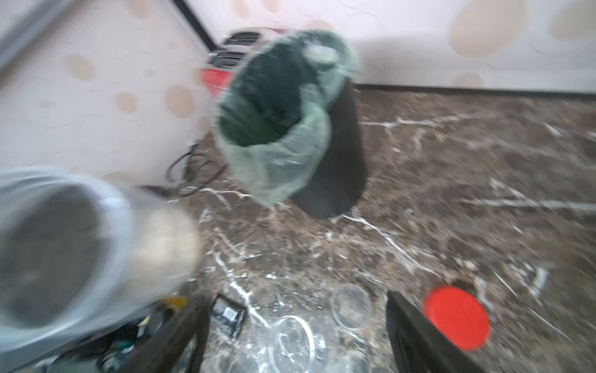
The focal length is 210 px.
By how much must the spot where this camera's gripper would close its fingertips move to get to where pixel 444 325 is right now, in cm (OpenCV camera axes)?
(19.3, 12.1, 17.8)

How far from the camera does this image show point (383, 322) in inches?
12.76

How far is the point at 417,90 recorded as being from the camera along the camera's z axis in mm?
485

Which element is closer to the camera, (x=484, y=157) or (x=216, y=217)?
(x=484, y=157)

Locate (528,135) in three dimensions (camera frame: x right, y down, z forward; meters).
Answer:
(0.393, -0.078, 0.353)

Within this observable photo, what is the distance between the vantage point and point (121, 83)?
1.969 feet

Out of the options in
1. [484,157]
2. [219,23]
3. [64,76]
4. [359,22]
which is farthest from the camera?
[219,23]

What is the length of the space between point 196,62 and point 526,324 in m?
0.996

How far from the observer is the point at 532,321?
264 mm

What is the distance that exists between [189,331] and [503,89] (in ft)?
2.008

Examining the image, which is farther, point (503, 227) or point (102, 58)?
point (102, 58)

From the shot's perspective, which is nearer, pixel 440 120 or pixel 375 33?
pixel 440 120

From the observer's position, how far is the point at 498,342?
0.879 feet

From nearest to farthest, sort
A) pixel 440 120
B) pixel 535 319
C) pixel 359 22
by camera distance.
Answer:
pixel 535 319
pixel 440 120
pixel 359 22

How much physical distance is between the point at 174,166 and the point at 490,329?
2.874 ft

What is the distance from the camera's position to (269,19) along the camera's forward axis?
568mm

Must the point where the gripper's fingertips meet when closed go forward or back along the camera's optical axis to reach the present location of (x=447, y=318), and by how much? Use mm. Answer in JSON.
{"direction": "forward", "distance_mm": 180}

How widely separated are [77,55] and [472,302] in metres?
0.932

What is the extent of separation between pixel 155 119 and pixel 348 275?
73.5cm

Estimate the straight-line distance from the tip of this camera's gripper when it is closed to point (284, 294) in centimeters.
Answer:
34.2

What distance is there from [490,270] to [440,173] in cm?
16.0

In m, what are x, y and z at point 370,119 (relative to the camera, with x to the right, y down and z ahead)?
(0.175, -0.147, 0.498)

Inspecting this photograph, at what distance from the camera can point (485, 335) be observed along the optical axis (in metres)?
0.255

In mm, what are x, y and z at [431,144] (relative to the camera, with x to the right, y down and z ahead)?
(267, -76, 414)

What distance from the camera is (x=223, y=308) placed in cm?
42.6

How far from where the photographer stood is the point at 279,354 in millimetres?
363

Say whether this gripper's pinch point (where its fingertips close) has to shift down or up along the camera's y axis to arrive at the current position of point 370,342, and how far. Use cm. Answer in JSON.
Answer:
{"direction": "down", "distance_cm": 17.5}
